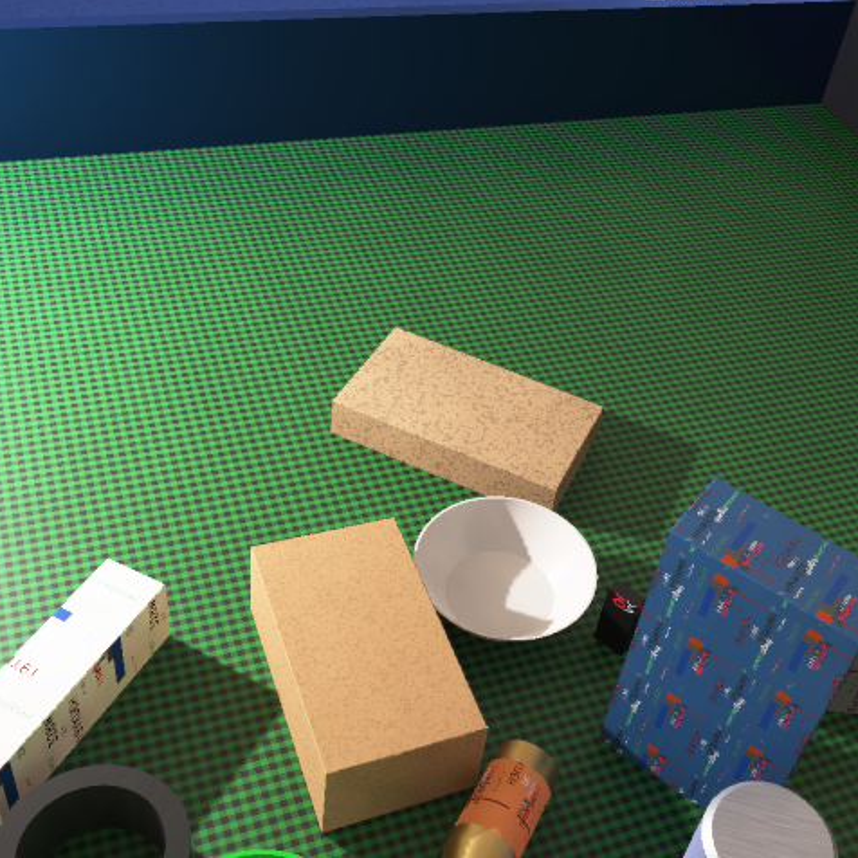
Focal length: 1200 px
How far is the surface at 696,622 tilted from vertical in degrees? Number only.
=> 0
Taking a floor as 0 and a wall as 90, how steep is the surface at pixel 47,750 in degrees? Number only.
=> 90
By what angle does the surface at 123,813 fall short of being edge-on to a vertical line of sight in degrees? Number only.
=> 0
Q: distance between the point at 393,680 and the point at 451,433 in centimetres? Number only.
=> 25.6
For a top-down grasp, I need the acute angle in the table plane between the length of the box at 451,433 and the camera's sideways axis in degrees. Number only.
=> 26
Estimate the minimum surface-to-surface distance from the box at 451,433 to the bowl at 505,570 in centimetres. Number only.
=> 2.4
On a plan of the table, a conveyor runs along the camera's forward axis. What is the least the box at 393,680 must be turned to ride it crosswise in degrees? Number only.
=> 70
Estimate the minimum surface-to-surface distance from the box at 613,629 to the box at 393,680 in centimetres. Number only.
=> 12.3
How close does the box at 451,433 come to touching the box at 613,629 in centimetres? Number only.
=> 10.5
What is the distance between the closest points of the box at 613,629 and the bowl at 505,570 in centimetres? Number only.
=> 0.8
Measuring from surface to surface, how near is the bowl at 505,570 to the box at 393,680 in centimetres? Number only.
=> 0.6
